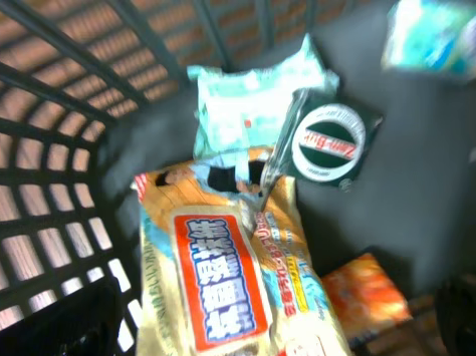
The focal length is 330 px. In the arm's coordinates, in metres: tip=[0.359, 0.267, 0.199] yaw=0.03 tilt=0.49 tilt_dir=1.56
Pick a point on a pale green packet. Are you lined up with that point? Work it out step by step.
Pale green packet: at (244, 98)
Spot straight below the gripper: (271, 238)
Gap right in the image: about -0.020 m
Gap up in the image: about 0.098 m
Image right, in the arm's axes = (cos(yaw), sin(yaw)) = (cos(0.03), sin(0.03)) = (1.000, 0.030)
Image up, in the arm's axes = (-sin(yaw), cos(yaw)) = (-0.030, 1.000)
Move = gap right * image right + gap up * image up = -0.020 * (1.000, 0.030) + 0.098 * (-0.030, 1.000) = (-0.023, 0.097) m
New position = tip + move = (0.359, 0.267) + (-0.023, 0.097) = (0.336, 0.364) m
Length of the move = sqrt((-0.023)^2 + 0.097^2) = 0.100 m
Lined up (within 0.02 m)? 0.100 >= 0.02, so no
